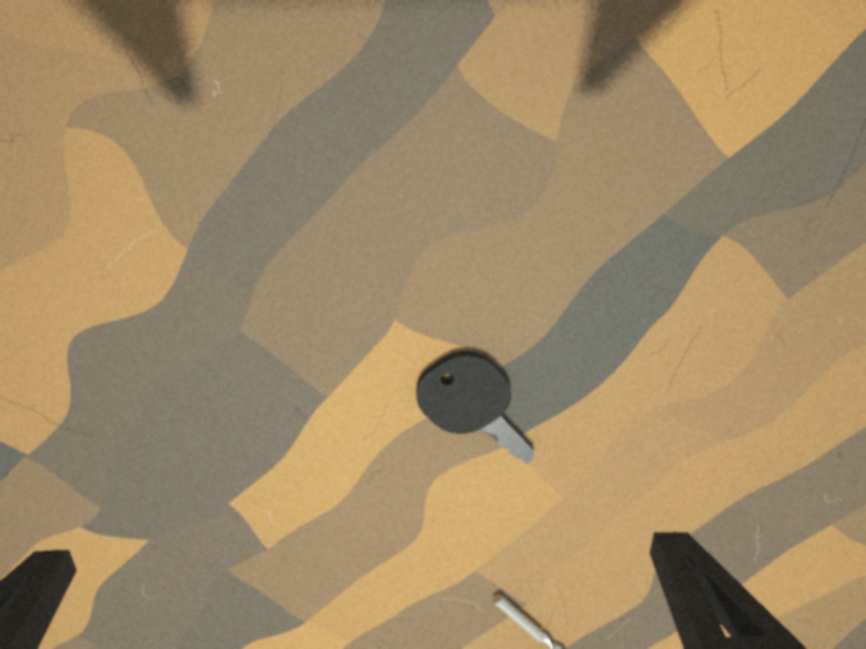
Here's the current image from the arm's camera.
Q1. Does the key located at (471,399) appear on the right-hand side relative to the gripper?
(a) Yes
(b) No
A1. a

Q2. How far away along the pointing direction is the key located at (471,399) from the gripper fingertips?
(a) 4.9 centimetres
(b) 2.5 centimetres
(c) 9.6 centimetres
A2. c

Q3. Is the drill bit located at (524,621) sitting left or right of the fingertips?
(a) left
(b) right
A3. b

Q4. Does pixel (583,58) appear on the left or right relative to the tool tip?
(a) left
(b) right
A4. b

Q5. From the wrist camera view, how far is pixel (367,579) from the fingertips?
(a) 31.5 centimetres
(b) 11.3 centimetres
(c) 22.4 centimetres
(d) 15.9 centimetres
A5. d

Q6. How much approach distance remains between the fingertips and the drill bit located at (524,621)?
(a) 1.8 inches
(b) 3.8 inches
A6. b

